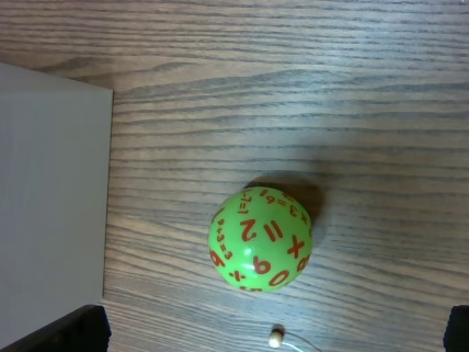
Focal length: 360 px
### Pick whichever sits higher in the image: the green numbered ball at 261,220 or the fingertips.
The green numbered ball at 261,220.

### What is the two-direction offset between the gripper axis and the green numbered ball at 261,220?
0.6 cm to the left / 2.4 cm down.

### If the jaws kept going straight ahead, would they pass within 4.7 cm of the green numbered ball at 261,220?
Yes.

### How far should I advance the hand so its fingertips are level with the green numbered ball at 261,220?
~10.2 cm.

